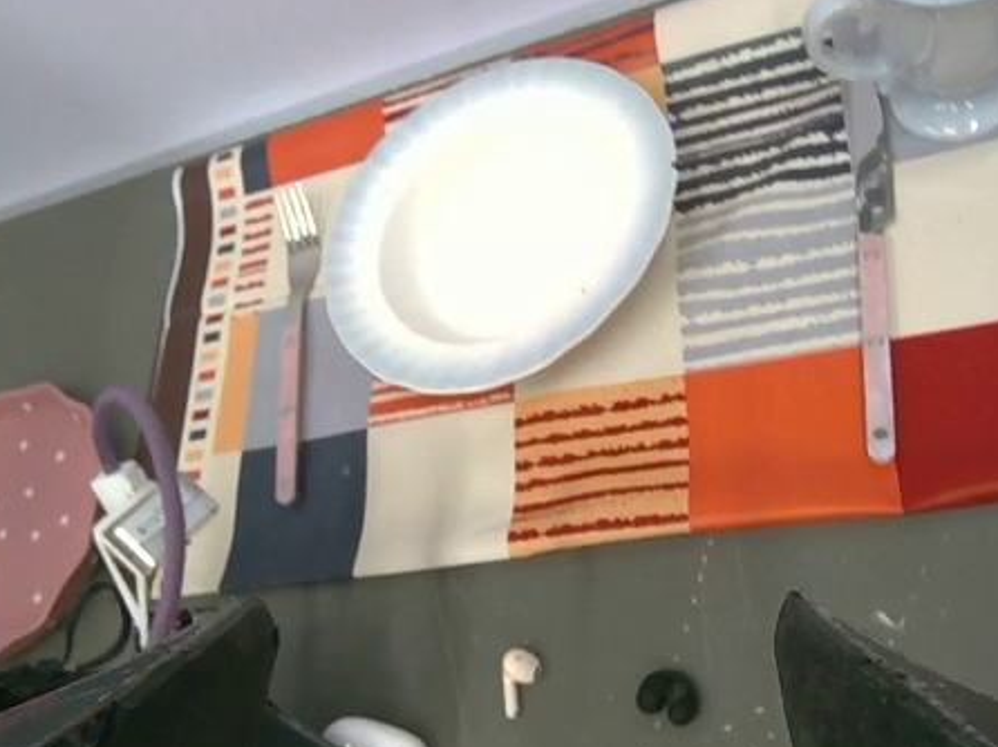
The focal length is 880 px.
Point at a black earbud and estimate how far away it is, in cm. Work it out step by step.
Pixel: (667, 692)
Edge pixels: (640, 683), (698, 706)
Apparent span = sqrt((698 - 640)^2 + (706 - 683)^2) = 62 px
True span: about 2.7 cm
Distance = focal length * true span / apparent span = 880 * 2.7 / 62 = 38.3 cm
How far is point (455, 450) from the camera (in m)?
0.475
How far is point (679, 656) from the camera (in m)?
0.398
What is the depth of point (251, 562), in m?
0.504
